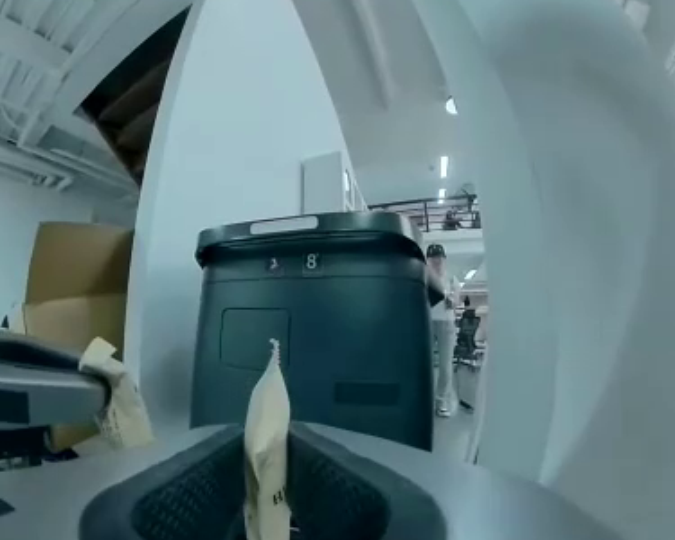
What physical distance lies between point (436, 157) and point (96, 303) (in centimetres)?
551.9

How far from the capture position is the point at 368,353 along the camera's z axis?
19.41 inches

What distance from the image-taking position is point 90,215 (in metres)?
2.46

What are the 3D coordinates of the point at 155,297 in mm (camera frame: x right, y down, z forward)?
(-512, 76, 654)

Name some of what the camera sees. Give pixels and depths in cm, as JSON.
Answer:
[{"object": "similar thin tan packet", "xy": [265, 463], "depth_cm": 8.7}]

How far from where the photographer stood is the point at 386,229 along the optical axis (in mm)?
486

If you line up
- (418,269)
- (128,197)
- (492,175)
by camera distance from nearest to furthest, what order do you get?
(492,175), (418,269), (128,197)

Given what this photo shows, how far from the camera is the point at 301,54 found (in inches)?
76.32

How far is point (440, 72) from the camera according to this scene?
11.359 ft

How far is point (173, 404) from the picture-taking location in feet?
2.17

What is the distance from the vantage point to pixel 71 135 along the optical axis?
1617mm

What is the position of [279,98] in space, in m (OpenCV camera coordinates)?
(-0.308, -1.063, 1.503)

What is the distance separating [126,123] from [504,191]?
8.446 ft

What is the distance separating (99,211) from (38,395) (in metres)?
3.86

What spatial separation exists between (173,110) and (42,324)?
2.657ft

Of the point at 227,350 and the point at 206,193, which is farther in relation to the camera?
the point at 206,193

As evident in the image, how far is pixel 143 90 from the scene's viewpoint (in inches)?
55.64

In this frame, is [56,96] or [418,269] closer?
[418,269]
